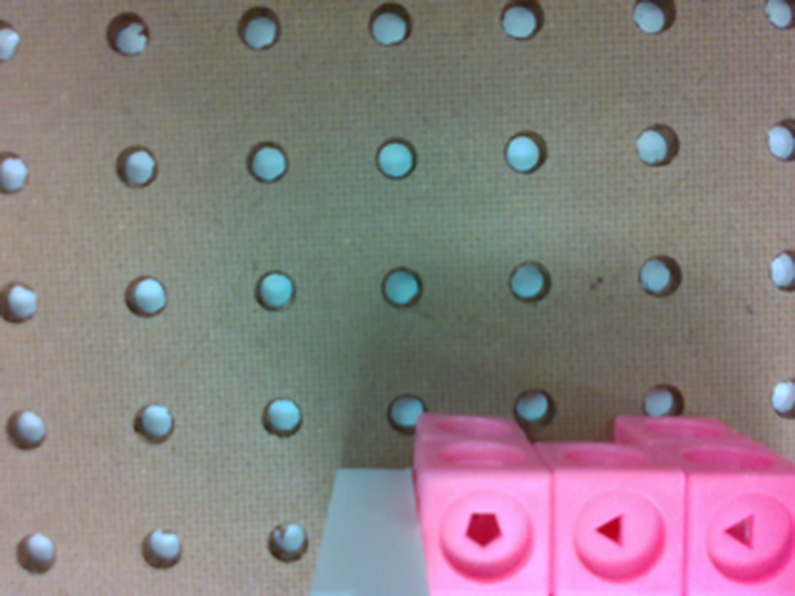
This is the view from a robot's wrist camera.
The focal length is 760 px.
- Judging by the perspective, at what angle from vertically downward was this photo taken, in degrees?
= 4
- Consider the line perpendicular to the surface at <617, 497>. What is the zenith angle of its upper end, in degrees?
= 6
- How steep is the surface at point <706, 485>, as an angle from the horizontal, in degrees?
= 12
